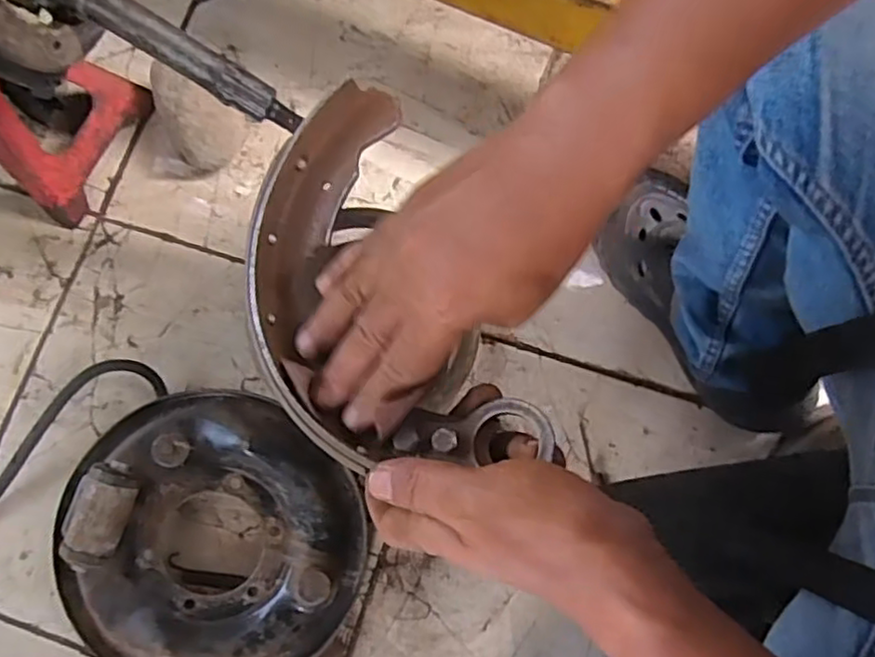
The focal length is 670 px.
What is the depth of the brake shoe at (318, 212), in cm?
33.3
